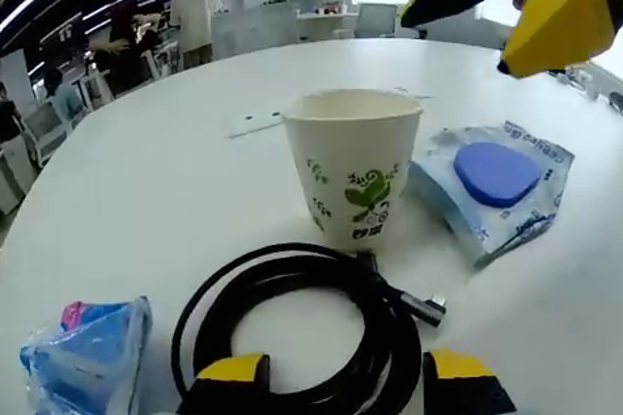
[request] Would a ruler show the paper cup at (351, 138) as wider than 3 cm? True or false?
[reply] True.
